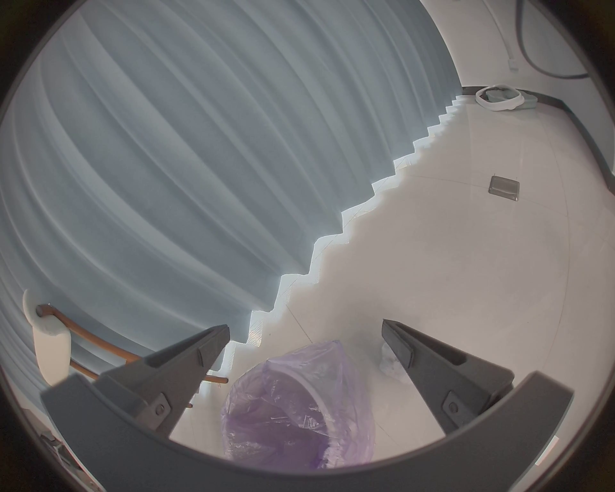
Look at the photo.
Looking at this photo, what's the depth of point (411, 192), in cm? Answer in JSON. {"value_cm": 55.5}
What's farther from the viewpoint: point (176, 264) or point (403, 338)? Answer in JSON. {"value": "point (176, 264)"}
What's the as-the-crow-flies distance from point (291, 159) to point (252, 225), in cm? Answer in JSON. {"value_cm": 21.6}
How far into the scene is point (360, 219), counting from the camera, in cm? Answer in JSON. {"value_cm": 63.7}
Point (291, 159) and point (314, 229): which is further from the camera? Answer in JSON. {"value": "point (314, 229)"}
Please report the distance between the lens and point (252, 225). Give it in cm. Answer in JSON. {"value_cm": 45.1}
